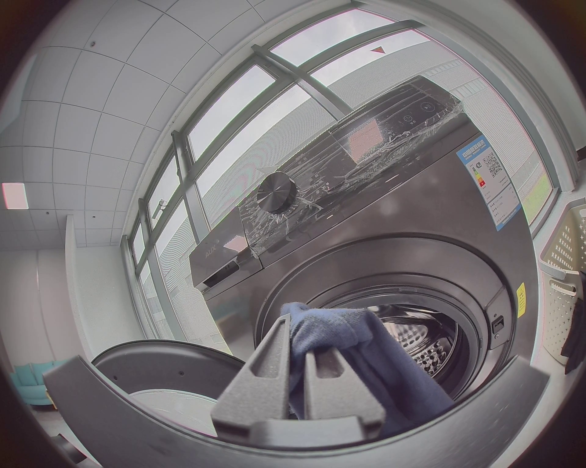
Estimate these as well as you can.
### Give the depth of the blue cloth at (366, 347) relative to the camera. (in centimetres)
Around 5.9 centimetres

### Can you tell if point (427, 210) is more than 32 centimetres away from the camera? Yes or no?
No

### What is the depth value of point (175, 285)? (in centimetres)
Around 177.9 centimetres

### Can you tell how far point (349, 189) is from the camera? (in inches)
Around 7.0 inches

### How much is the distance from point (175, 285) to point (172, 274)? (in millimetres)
Around 153 millimetres

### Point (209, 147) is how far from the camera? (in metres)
Around 1.388 metres

